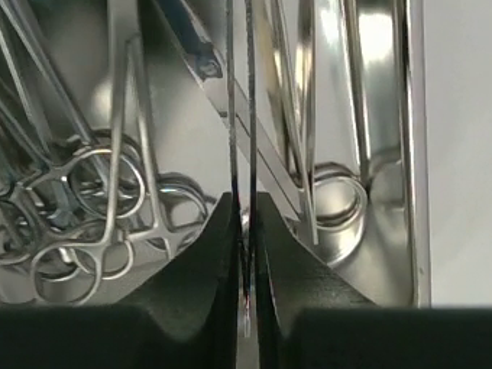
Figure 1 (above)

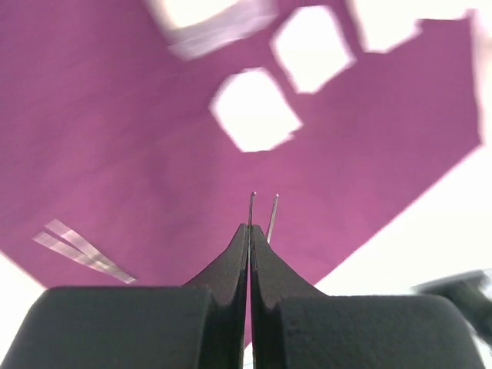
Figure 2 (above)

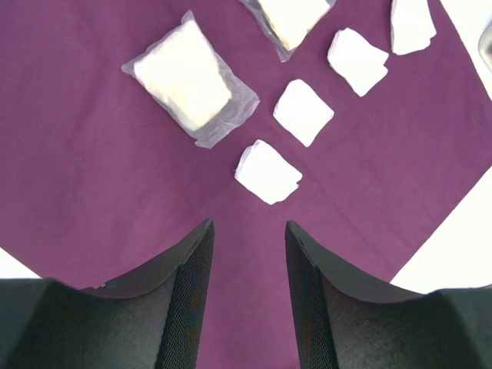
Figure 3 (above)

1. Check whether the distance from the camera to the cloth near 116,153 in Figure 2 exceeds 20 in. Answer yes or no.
No.
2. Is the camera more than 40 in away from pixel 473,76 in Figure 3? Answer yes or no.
No.
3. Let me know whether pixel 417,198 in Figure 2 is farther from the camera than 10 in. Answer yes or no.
Yes.
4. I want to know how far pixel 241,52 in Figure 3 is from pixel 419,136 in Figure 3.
About 11.4 in.
